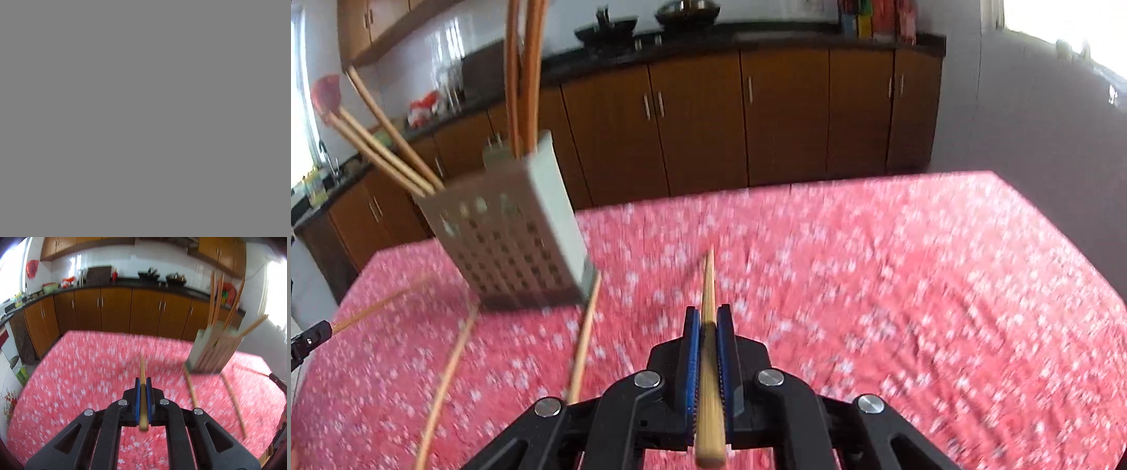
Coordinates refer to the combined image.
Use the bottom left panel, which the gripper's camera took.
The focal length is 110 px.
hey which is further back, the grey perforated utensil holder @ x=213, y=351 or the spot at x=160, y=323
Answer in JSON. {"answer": "spot at x=160, y=323"}
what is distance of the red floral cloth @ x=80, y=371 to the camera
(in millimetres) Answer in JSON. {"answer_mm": 240}
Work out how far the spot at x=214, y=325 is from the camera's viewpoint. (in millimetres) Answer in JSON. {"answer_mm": 185}
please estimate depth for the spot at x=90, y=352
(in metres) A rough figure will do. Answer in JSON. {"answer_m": 0.30}
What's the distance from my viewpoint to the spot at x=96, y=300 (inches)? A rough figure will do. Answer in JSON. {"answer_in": 44}
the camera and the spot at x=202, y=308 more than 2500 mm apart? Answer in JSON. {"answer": false}
